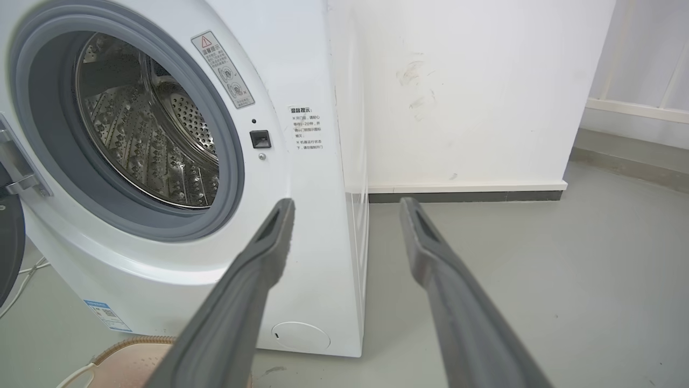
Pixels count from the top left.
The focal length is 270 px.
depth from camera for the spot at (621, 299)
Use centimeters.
about 60.1 cm
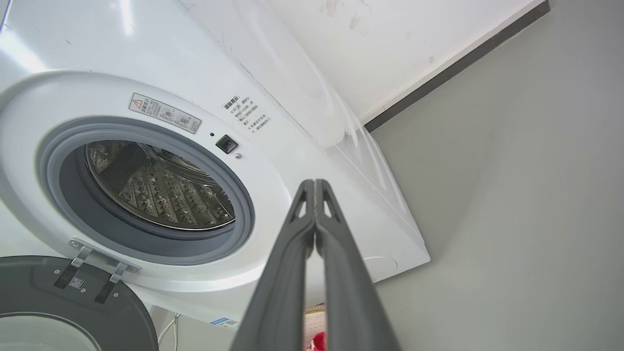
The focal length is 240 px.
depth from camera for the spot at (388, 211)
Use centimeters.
about 43.1 cm
